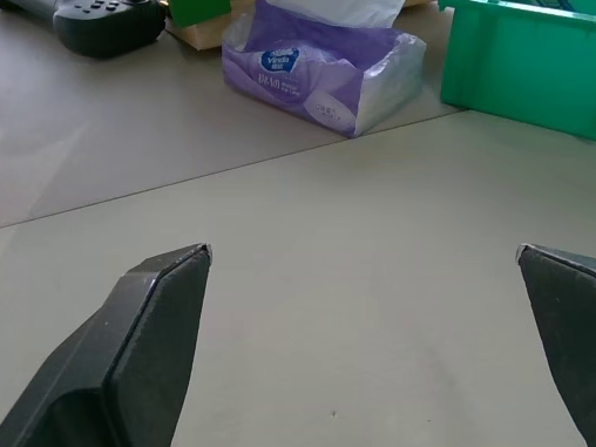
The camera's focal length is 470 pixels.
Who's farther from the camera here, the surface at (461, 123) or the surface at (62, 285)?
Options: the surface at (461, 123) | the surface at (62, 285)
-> the surface at (461, 123)
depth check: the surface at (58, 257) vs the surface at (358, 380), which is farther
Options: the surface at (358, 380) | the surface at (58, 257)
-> the surface at (58, 257)
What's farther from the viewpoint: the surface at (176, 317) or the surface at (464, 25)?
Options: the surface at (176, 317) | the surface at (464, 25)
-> the surface at (464, 25)
